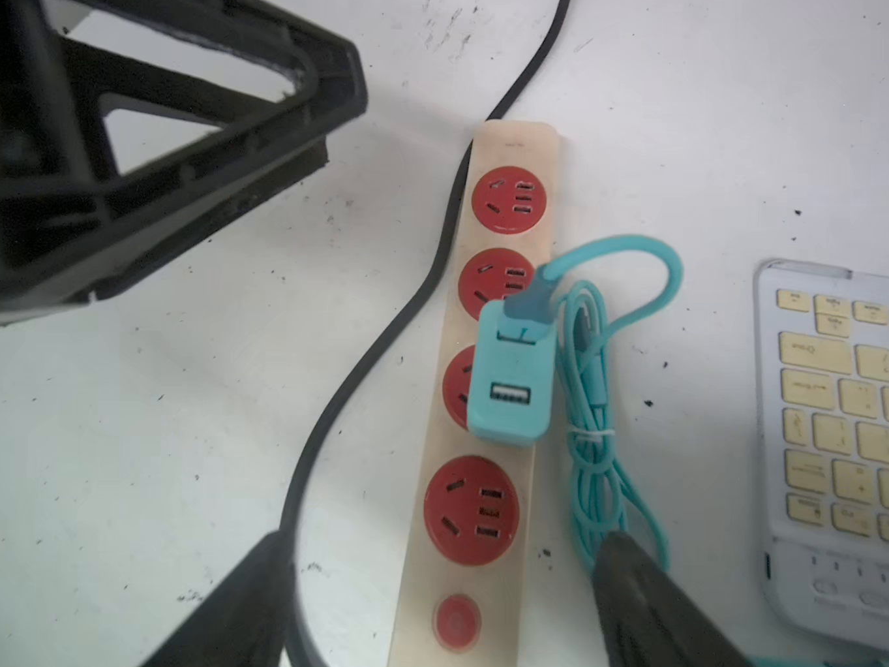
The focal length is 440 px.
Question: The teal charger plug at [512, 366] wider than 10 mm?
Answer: yes

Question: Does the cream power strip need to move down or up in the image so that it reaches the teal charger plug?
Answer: up

